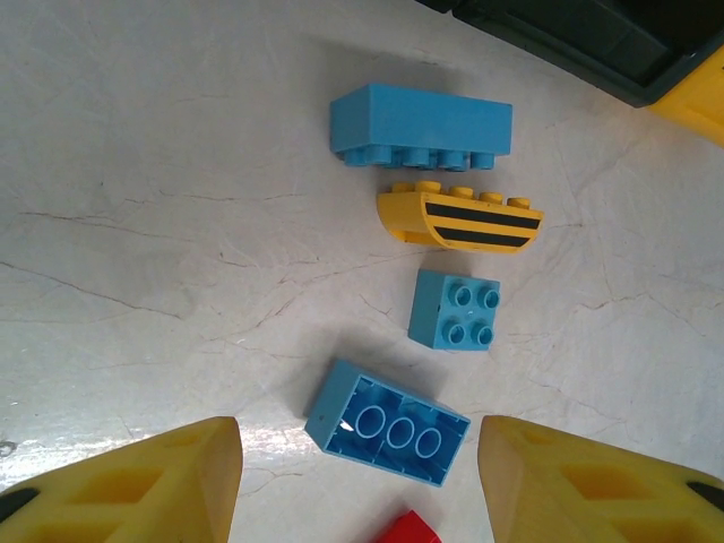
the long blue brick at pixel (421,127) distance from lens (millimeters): 153
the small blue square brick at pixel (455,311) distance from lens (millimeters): 186
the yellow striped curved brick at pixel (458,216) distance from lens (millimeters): 165
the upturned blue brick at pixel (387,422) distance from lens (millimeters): 176
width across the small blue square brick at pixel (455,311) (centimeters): 4
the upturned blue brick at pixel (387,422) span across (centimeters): 3
